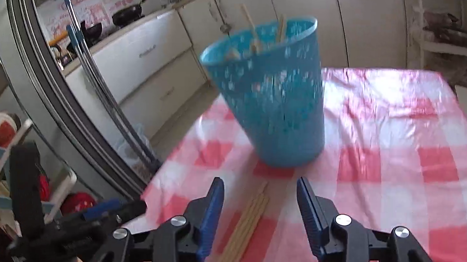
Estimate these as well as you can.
camera range to the blue basket (centimetres) = 17.0
the blue basket width estimate (centimetres) = 10.1
